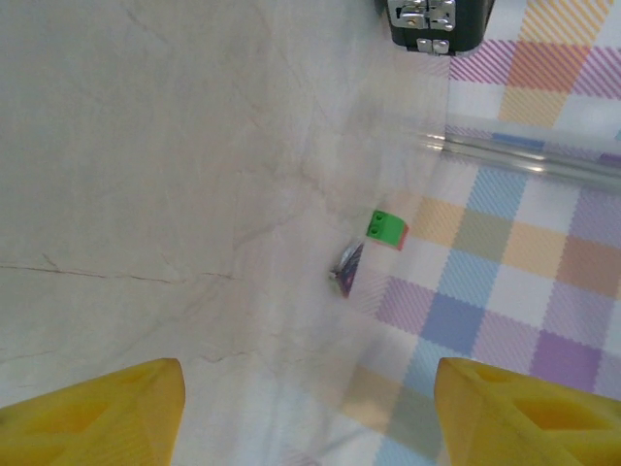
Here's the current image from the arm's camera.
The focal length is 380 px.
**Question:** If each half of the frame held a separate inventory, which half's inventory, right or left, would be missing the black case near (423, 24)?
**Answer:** left

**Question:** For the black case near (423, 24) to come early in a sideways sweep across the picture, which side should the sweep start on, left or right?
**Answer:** right

